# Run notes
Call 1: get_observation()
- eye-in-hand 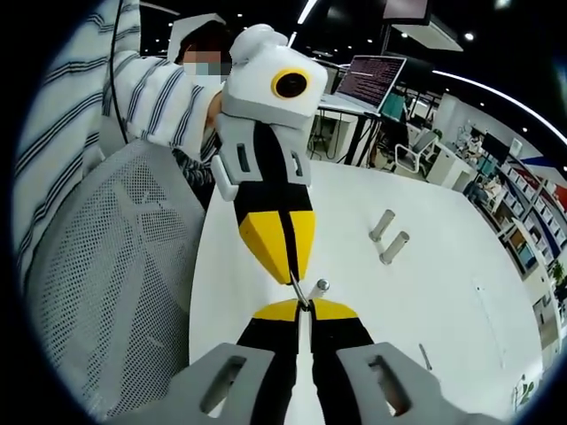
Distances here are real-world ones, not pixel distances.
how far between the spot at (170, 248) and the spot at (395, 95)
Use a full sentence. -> The 3D distance between the spot at (170, 248) and the spot at (395, 95) comes to 1922 mm.
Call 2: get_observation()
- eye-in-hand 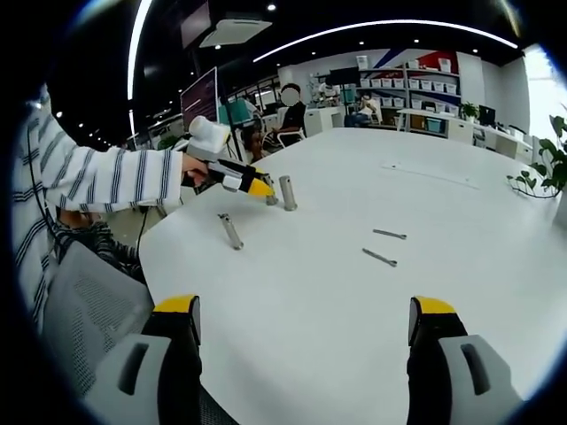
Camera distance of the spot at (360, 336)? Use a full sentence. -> The range from the camera to the spot at (360, 336) is 148 mm.
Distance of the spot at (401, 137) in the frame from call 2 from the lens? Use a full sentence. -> In camera coordinates, the spot at (401, 137) in the frame from call 2 has a depth of 733 mm.
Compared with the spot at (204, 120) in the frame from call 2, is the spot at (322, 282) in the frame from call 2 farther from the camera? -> No
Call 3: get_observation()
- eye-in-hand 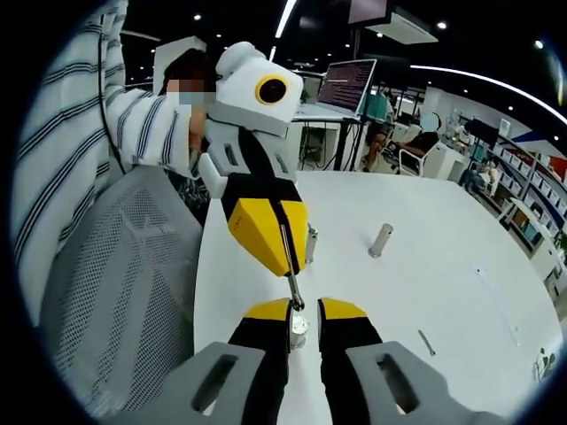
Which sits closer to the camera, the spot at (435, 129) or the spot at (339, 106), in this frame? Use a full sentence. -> Looking at the spot at (435, 129) and the spot at (339, 106), the camera sits closer to the spot at (339, 106).
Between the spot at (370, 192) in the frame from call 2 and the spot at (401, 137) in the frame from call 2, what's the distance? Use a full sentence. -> The spot at (370, 192) in the frame from call 2 and the spot at (401, 137) in the frame from call 2 sit about 605 mm from each other.
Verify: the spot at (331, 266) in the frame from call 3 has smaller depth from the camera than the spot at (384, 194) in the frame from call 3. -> Yes
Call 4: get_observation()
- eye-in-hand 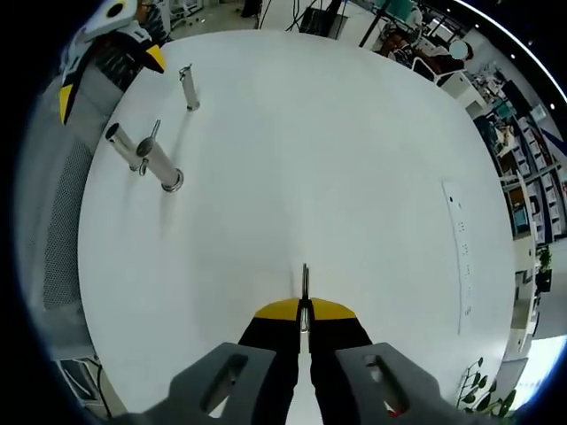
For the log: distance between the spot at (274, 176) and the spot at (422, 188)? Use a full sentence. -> The real-world distance between the spot at (274, 176) and the spot at (422, 188) is approximately 216 mm.
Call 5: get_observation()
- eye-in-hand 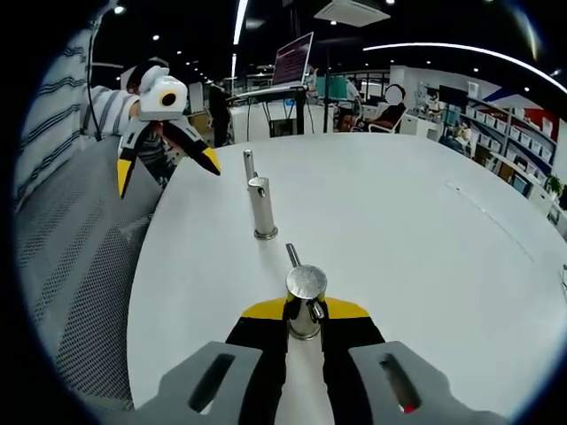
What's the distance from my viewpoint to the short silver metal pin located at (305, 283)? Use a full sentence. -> In this image, the depth of the short silver metal pin located at (305, 283) is roughly 85 mm.
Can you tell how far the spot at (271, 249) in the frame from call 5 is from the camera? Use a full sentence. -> The distance from the camera to the spot at (271, 249) in the frame from call 5 is 188 mm.
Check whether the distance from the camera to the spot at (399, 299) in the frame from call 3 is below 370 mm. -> Yes
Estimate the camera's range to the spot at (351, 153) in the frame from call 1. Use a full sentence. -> The spot at (351, 153) in the frame from call 1 sits 804 mm from the camera.
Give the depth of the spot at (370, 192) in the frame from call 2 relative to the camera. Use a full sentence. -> The spot at (370, 192) in the frame from call 2 appears at a camera distance of 360 mm.
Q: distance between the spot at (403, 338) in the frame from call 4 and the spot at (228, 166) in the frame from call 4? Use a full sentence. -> The actual distance between the spot at (403, 338) in the frame from call 4 and the spot at (228, 166) in the frame from call 4 is close to 288 mm.
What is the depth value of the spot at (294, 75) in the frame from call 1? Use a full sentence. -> The range from the camera to the spot at (294, 75) in the frame from call 1 is 102 mm.
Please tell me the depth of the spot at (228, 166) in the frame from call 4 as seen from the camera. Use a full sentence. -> In camera coordinates, the spot at (228, 166) in the frame from call 4 has a depth of 179 mm.
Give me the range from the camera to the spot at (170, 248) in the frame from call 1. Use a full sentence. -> The photo places the spot at (170, 248) in the frame from call 1 at a depth of 214 mm.
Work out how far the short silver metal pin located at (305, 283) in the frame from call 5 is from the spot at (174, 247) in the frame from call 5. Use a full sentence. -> Between the short silver metal pin located at (305, 283) in the frame from call 5 and the spot at (174, 247) in the frame from call 5, the distance is 181 mm.
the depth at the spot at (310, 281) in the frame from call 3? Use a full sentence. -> The z-distance from the camera to the spot at (310, 281) in the frame from call 3 is 265 mm.
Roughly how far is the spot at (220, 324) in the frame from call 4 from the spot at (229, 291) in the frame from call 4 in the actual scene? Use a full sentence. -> The 3D distance between the spot at (220, 324) in the frame from call 4 and the spot at (229, 291) in the frame from call 4 comes to 34 mm.
